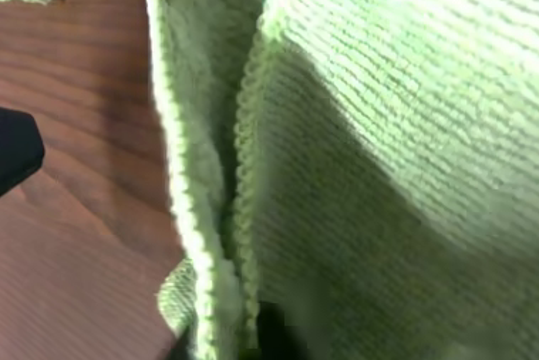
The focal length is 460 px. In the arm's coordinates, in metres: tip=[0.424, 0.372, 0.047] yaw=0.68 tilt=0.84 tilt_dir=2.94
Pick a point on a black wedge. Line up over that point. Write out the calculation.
Black wedge: pixel (33, 147)
Spot straight below the gripper: (327, 317)
Offset right in the image ≈ -0.065 m
Offset up in the image ≈ 0.048 m
Image right, in the arm's axes = (cos(yaw), sin(yaw)) = (cos(0.68), sin(0.68)) = (0.778, 0.629)
Image up, in the arm's axes = (-sin(yaw), cos(yaw)) = (-0.629, 0.778)
Move = offset right × image right + offset up × image up = -0.065 × (0.778, 0.629) + 0.048 × (-0.629, 0.778) = (-0.081, -0.004) m
Target = tip + move = (0.424, 0.372) + (-0.081, -0.004) = (0.343, 0.368) m
Distance to move = √((-0.081)² + (-0.004)²) = 0.081 m
Lined up before the move (within 0.02 m)? 0.081 ≥ 0.02, so no
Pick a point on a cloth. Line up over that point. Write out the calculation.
Cloth: pixel (452, 130)
Spot straight below the gripper: (327, 317)
Offset right in the image ≈ 0.038 m
Offset up in the image ≈ 0.048 m
Image right, in the arm's axes = (cos(yaw), sin(yaw)) = (cos(0.68), sin(0.68)) = (0.778, 0.629)
Image up, in the arm's axes = (-sin(yaw), cos(yaw)) = (-0.629, 0.778)
Move = offset right × image right + offset up × image up = 0.038 × (0.778, 0.629) + 0.048 × (-0.629, 0.778) = (-0.001, 0.061) m
Target = tip + move = (0.424, 0.372) + (-0.001, 0.061) = (0.423, 0.433) m
Distance to move = √((-0.001)² + 0.061²) = 0.061 m
Lined up before the move (within 0.02 m)? 0.061 ≥ 0.02, so no
